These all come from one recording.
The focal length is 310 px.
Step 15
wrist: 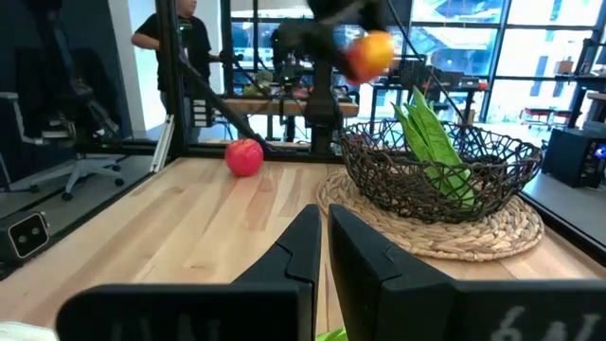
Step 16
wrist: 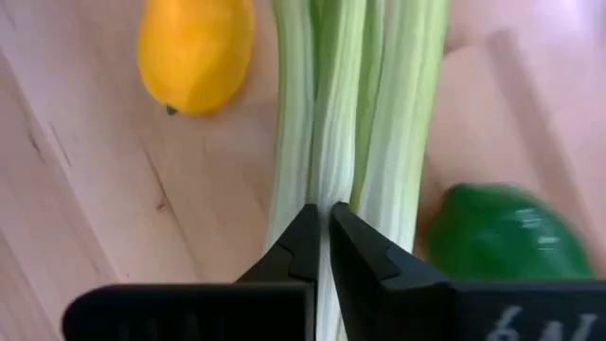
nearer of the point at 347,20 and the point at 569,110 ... point at 347,20
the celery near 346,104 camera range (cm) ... 11.0
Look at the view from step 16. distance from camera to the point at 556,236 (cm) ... 12.3
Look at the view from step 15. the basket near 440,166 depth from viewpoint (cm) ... 39.3
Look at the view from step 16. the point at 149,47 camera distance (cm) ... 12.2
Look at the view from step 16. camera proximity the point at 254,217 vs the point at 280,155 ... point at 280,155
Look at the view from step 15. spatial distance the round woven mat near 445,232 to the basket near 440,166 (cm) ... 11.6
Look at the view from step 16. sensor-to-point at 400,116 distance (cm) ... 11.3
